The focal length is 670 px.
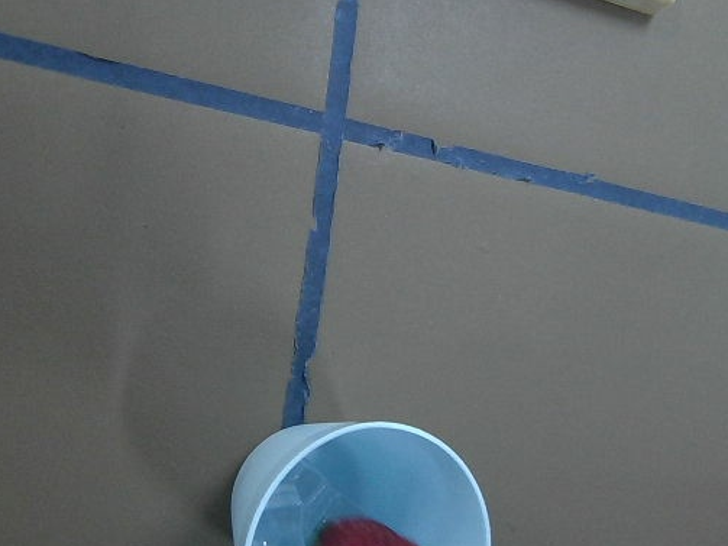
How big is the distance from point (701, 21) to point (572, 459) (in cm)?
25.2

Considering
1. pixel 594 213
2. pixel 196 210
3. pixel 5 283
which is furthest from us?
pixel 594 213

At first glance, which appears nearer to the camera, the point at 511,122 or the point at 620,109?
the point at 511,122

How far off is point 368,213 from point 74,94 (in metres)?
0.12

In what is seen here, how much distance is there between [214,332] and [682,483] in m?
0.24

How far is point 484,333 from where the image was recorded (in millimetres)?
307

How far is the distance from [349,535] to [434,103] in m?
0.19

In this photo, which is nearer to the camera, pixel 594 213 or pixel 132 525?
pixel 132 525

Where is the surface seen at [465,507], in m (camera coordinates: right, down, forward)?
(0.033, 0.075, 0.216)

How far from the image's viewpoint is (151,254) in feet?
0.86

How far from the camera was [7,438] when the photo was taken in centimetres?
24.1

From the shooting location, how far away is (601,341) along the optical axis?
0.33m

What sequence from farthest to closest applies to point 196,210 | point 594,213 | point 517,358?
1. point 594,213
2. point 517,358
3. point 196,210

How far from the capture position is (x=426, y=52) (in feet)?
1.01

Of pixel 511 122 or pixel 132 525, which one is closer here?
pixel 132 525

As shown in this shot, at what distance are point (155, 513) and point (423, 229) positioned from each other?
15.8 centimetres

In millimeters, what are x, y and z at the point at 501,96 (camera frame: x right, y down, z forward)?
(66, -85, 321)

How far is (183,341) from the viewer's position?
0.863 feet

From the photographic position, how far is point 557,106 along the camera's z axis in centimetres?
33.1

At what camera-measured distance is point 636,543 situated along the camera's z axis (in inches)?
12.75

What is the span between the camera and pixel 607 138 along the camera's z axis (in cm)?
34.0

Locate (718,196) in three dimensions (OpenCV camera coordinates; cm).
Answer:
(19.4, -4.2, 36.2)

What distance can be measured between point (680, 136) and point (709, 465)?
0.17 metres
